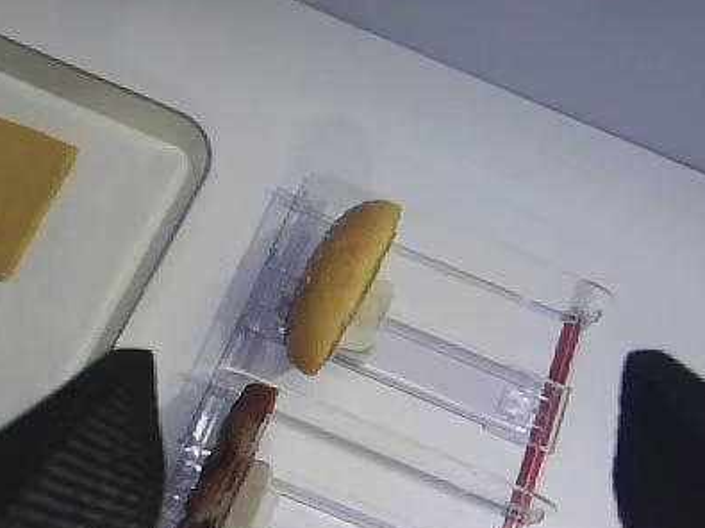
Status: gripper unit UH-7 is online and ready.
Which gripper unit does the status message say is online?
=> Unit UH-7
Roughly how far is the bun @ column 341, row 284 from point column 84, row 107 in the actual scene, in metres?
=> 0.209 meters
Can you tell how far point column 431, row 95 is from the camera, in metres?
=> 0.536 meters
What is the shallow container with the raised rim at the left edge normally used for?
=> It is normally used for holding or carrying food and other items.
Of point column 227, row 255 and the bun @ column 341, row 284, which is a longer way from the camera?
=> point column 227, row 255
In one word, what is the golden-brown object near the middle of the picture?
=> Bun
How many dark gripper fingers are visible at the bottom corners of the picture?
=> Two fingers
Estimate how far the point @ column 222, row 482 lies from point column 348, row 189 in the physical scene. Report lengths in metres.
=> 0.203 meters
